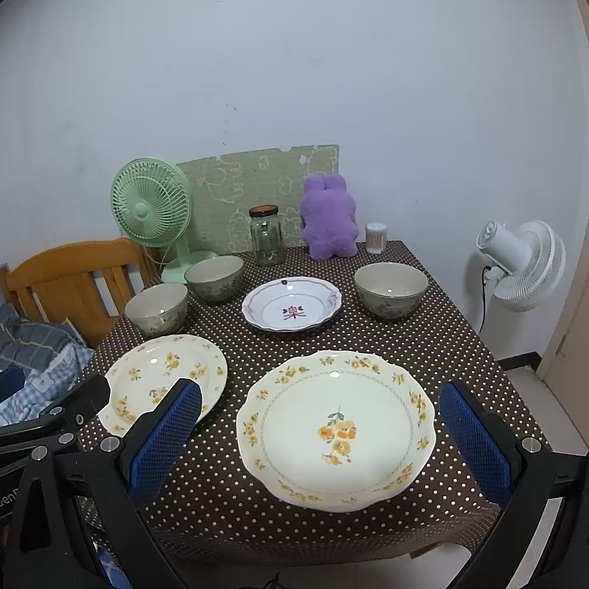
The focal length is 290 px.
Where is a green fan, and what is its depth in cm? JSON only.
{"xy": [150, 196], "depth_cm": 49.0}
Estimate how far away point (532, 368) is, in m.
1.170
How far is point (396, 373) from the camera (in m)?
0.329
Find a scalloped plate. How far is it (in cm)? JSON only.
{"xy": [335, 430], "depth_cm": 29.3}
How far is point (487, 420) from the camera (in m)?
0.080
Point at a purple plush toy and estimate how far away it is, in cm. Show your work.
Pixel: (327, 209)
Endpoints: (304, 219), (354, 214)
Span in the image = sqrt((354 - 304)**2 + (219 - 214)**2) = 50 px
True span ~ 12.2 cm
Depth = focal length * true span / span in the image = 290 * 12.2 / 50 = 70.8 cm
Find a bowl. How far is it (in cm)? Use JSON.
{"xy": [377, 281], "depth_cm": 50.6}
